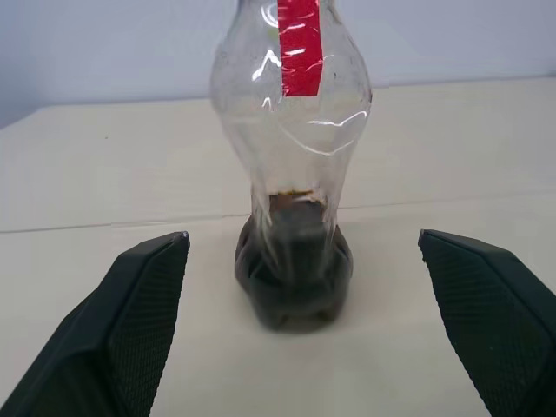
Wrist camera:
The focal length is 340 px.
What is the Euclidean distance between the surface at x=124, y=294 and the surface at x=149, y=269? 1.0 cm.
What distance is there between the surface at x=86, y=233 and the surface at x=544, y=290? 27.3 cm.
Any idea how far the surface at x=455, y=286 is from the surface at x=135, y=393? 7.5 cm.
How far does the surface at x=135, y=393 lie from the point of view of this shot? 6.4 cm.
